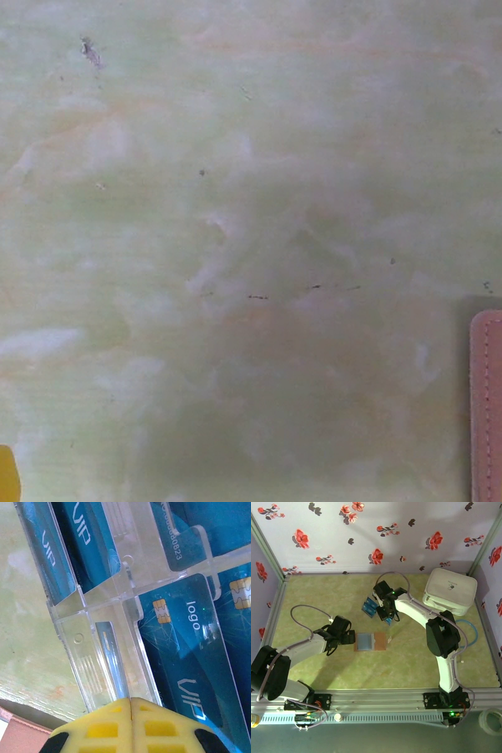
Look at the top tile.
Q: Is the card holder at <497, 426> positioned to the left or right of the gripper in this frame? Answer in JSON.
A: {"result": "right"}
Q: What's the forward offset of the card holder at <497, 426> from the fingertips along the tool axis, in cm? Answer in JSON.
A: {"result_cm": 3.2}
